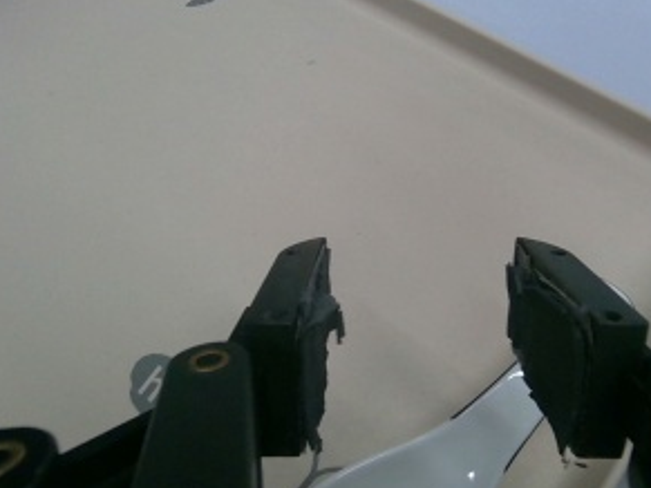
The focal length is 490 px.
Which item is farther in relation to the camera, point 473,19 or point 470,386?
point 473,19

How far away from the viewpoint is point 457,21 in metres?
0.206

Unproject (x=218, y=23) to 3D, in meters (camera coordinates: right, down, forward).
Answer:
(-0.050, -0.105, 0.240)

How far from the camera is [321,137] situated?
0.652 ft

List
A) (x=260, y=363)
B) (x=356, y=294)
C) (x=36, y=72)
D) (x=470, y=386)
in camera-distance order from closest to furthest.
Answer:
(x=260, y=363) → (x=470, y=386) → (x=356, y=294) → (x=36, y=72)

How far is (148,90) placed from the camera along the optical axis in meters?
0.225

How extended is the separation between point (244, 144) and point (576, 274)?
0.151 metres

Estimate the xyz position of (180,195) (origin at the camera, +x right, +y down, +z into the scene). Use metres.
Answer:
(-0.055, -0.019, 0.195)

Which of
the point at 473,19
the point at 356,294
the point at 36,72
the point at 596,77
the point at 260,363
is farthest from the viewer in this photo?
the point at 36,72

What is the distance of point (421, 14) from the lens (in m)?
0.215

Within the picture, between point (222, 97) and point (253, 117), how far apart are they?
1.9 cm

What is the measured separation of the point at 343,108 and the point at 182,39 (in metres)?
0.091

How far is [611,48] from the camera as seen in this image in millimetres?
201

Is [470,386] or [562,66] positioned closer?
[470,386]

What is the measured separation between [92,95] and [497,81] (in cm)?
17.7

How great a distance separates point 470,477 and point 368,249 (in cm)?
8.1

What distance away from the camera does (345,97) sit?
0.677ft

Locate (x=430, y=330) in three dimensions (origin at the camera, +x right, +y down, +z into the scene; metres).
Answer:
(0.034, 0.028, 0.155)

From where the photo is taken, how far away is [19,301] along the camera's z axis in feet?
0.605

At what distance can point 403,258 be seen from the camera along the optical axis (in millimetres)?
168

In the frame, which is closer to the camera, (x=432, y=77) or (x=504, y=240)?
(x=504, y=240)

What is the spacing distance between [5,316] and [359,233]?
12.7 centimetres

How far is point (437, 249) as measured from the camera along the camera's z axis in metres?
0.168
